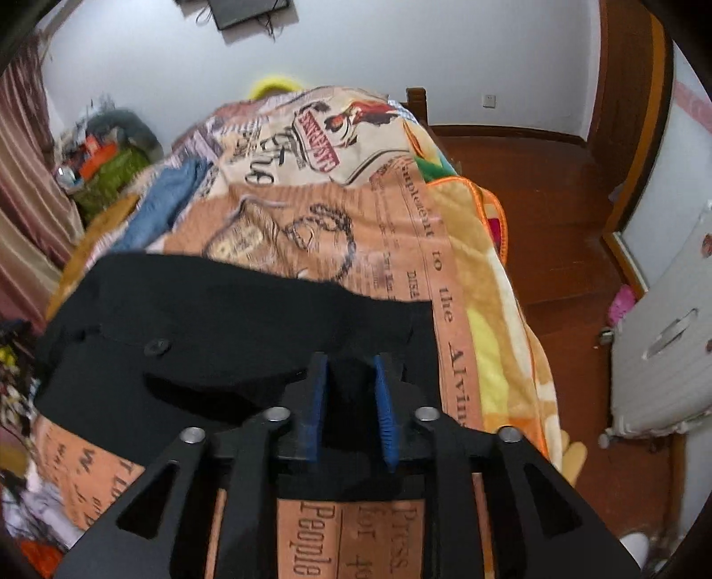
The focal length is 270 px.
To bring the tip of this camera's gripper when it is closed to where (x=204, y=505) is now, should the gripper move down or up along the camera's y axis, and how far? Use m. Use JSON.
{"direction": "down", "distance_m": 0.018}

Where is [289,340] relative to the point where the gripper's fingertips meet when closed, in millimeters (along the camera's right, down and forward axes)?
(-45, -3, 76)

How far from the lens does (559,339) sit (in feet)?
2.306

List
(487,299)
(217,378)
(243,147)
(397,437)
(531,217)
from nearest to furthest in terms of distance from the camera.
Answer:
(397,437) → (217,378) → (487,299) → (243,147) → (531,217)

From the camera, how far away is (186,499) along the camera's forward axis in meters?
0.044

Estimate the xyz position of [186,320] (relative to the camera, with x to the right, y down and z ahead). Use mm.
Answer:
(-137, 20, 205)

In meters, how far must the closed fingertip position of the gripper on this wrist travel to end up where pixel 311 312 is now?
0.106

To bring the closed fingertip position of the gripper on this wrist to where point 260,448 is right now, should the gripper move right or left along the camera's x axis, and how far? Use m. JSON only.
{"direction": "left", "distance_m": 0.024}

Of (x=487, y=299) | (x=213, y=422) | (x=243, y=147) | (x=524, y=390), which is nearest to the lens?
(x=213, y=422)

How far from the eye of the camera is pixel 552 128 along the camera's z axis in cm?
125.1

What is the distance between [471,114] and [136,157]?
7.120ft

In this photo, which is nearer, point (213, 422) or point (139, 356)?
point (213, 422)

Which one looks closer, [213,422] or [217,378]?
[213,422]

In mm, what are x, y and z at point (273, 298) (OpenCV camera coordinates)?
(-63, 1, 231)

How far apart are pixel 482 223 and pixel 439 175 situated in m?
0.095

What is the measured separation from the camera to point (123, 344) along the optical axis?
0.585ft

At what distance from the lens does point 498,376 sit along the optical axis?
0.213 m

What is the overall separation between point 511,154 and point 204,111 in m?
1.841

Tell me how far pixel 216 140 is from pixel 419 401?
0.780m

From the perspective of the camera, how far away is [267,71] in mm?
1066

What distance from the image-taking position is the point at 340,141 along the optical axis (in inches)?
17.59

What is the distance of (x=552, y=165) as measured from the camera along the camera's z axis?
1163 millimetres

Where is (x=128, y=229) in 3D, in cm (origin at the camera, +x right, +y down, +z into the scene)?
(-52.0, -16.0, 48.7)

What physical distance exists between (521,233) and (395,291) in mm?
982

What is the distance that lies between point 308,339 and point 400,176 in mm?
267

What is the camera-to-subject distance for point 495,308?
247 millimetres

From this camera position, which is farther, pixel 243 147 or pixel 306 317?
pixel 243 147
